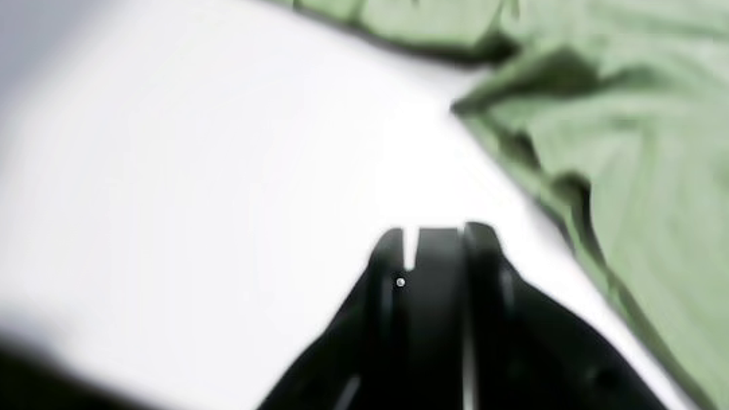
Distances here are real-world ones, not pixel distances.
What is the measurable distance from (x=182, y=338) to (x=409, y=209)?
8.6 cm

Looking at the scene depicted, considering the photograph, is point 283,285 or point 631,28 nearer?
point 283,285

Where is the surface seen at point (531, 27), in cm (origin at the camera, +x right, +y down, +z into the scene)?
(7.2, -7.5, 31.2)

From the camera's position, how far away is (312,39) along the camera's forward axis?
0.291 m

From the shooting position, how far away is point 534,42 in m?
0.303

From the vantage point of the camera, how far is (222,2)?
0.293 m

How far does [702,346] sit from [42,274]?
21.7 centimetres

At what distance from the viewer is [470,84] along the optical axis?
29.4 cm

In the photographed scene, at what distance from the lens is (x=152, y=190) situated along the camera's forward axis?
245 mm

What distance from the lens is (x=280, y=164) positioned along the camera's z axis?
0.258 m

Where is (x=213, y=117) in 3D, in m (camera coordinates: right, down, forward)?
(-0.050, -0.029, 0.264)

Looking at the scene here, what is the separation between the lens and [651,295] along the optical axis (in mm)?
258

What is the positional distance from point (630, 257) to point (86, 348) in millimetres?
185

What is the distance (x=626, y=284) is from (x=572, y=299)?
2.3 centimetres

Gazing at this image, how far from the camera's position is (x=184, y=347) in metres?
0.219

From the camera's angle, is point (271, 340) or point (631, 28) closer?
point (271, 340)

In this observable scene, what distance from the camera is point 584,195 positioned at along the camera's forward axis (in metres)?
0.277

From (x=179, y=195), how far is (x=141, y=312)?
41mm

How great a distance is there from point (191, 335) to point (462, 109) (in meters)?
0.131

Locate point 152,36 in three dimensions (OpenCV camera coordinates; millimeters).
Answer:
(-73, -59, 278)
